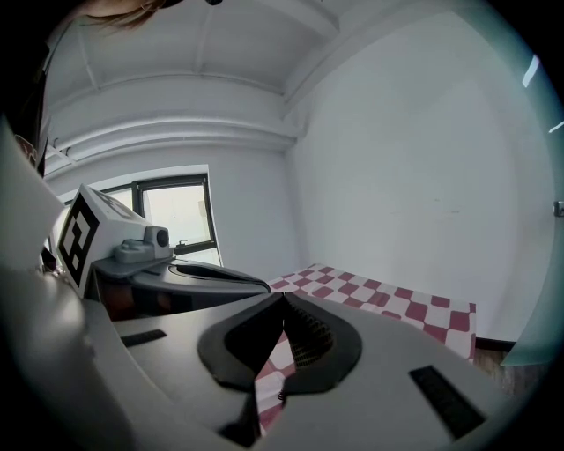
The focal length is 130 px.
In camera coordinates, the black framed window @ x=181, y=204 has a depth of 54 inches.
